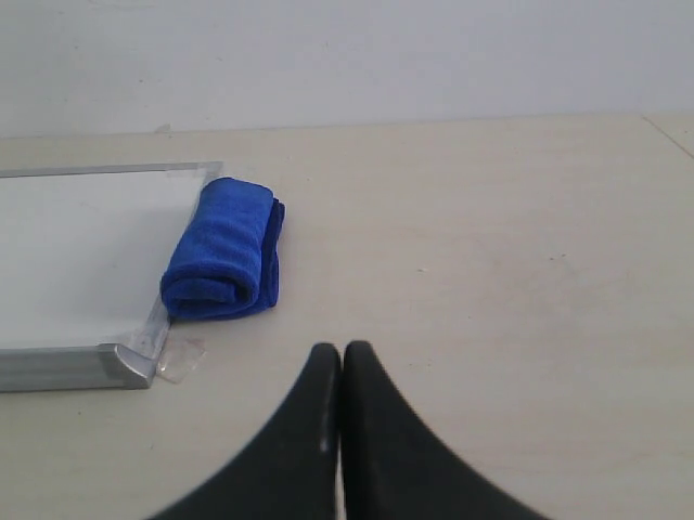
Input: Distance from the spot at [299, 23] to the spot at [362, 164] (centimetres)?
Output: 18.0 cm.
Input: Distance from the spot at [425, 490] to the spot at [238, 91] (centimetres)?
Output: 64.5 cm.
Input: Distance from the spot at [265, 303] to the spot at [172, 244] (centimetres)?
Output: 11.9 cm.
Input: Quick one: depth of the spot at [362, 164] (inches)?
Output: 23.0 in.
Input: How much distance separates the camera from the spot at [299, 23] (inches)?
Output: 24.0 in.
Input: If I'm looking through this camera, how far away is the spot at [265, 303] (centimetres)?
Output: 38.9 cm.
